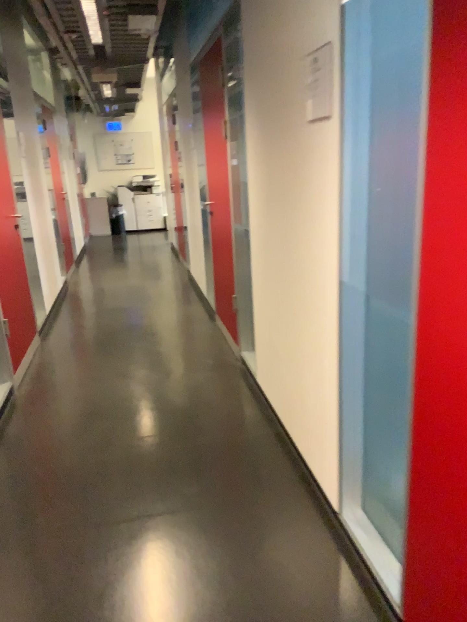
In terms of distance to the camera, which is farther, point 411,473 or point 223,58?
point 223,58

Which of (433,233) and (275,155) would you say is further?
(275,155)

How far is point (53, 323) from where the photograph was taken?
466 centimetres

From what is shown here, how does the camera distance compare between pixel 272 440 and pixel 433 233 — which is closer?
pixel 433 233

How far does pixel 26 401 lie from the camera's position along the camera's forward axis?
3.20 m

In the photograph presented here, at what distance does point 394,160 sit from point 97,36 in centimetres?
305

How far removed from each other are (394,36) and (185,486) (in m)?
1.88

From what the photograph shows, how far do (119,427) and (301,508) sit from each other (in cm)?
116

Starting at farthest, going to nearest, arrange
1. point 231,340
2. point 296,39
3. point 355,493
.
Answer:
point 231,340 > point 355,493 > point 296,39

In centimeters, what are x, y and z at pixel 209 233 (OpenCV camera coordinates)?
(-19, -59, 425)

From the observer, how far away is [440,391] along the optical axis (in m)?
1.16

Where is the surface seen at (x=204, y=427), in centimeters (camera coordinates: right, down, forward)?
(-15, 66, 276)

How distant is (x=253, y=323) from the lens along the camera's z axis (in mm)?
2873

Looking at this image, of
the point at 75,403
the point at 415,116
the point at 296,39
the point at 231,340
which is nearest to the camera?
the point at 415,116

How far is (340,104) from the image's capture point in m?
1.57

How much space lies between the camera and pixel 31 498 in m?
2.24

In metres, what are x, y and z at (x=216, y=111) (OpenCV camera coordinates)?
(-0.11, -1.31, 3.49)

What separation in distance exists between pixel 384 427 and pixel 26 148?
4010mm

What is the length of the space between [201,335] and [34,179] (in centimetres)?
212

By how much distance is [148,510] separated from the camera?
83.4 inches

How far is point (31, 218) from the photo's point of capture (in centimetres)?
450

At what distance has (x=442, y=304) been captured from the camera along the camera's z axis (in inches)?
44.0

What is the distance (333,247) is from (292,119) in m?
0.56
